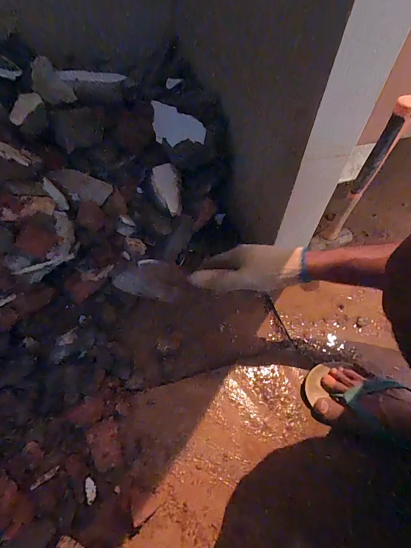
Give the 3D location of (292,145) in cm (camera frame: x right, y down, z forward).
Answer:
(15.8, -23.3, 54.0)

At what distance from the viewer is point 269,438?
19.00 inches

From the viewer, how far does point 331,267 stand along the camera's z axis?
42.0 centimetres

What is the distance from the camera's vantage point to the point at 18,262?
48.4cm

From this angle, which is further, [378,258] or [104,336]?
[104,336]

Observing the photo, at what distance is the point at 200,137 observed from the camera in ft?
1.87

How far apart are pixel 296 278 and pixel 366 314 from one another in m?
0.29

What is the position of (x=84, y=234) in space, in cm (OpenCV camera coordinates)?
(-23.4, -7.7, 57.6)

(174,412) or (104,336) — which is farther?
(104,336)

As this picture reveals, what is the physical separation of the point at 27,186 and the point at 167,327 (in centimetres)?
34.7

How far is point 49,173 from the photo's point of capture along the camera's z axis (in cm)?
53.8

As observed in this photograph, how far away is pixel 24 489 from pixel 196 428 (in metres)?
0.25

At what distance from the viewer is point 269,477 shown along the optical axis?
1.569 ft

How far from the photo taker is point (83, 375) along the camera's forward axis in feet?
1.67

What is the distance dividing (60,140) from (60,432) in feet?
1.58

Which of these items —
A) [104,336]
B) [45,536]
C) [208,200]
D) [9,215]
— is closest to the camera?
[45,536]

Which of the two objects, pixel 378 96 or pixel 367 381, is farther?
pixel 378 96

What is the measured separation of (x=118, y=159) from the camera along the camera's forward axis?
1.883ft

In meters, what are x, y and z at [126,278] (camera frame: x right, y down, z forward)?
(-0.161, 0.009, 0.602)

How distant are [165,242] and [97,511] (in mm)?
467

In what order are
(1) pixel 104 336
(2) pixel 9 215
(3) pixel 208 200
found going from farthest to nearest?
(3) pixel 208 200 → (1) pixel 104 336 → (2) pixel 9 215

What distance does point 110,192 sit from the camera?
1.933 feet

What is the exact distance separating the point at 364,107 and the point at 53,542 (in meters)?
0.91
